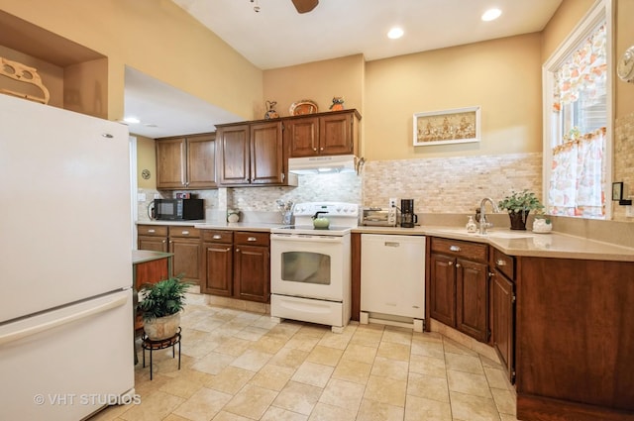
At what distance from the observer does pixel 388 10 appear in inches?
97.2

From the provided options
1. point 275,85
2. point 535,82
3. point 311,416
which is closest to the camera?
point 311,416

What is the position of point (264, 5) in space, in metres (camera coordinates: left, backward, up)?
(0.46, -2.39, 1.77)

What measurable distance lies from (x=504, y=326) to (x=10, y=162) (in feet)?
8.88

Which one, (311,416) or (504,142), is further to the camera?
(504,142)

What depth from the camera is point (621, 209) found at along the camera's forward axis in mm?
1637

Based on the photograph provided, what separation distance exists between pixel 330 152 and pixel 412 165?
3.15 feet

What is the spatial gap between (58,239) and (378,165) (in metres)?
2.87

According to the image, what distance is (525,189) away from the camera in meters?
2.81

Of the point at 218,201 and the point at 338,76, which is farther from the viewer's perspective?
the point at 218,201

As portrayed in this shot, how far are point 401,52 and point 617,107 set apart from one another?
208 centimetres

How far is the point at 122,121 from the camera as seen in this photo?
175cm

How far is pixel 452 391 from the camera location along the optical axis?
176 centimetres

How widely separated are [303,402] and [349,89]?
308cm

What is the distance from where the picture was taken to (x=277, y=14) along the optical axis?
8.29ft

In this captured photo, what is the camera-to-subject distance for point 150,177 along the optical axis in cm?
441

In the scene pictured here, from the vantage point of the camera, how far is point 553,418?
151 centimetres

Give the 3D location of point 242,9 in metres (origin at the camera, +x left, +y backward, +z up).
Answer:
(0.66, -2.44, 1.77)

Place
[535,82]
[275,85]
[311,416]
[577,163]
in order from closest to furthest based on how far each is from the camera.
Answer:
1. [311,416]
2. [577,163]
3. [535,82]
4. [275,85]

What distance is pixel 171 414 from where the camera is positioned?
5.13ft

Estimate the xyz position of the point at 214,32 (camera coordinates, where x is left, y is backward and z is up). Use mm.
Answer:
(1039, -2811, 1807)

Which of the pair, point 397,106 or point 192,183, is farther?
point 192,183

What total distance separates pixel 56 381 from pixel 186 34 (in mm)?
2679
